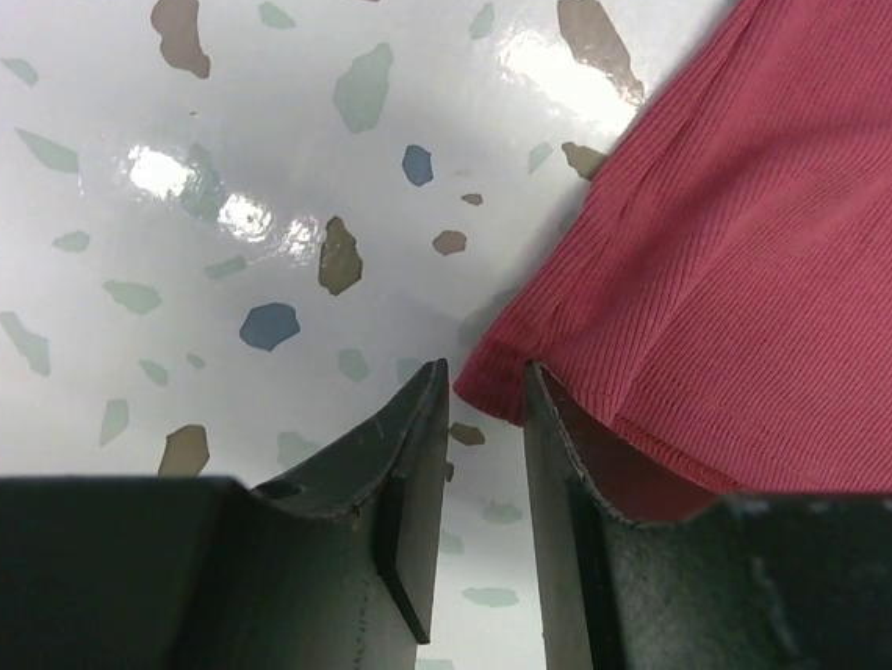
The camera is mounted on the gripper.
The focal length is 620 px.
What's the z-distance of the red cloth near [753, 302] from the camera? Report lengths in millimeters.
around 165mm
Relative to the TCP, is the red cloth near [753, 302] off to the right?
yes
